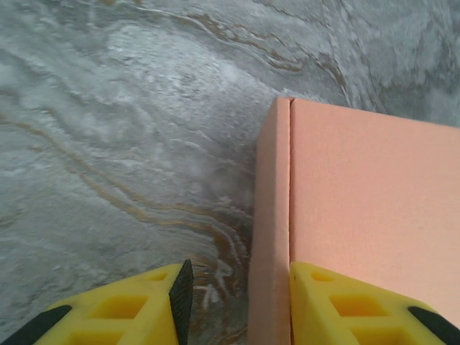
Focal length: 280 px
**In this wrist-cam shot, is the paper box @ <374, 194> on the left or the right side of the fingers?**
right

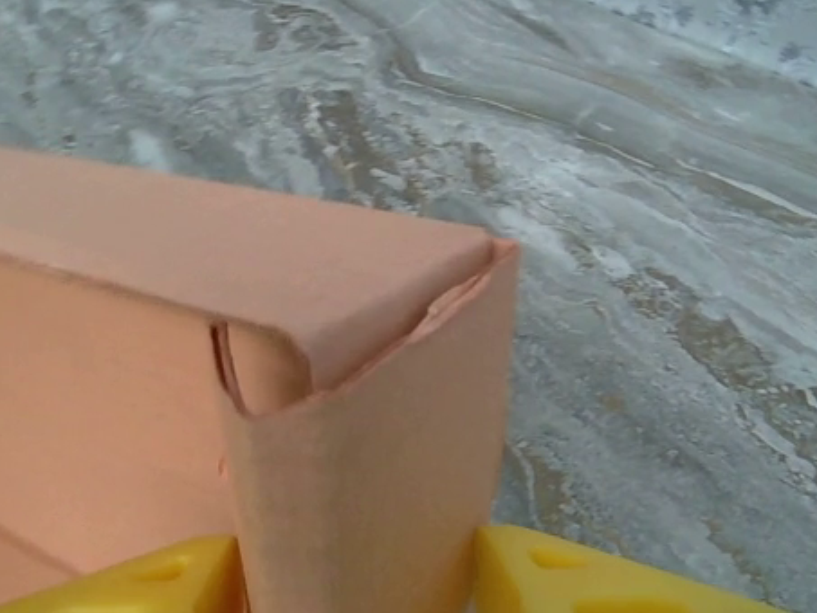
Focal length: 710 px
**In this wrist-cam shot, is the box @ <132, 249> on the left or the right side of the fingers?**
left

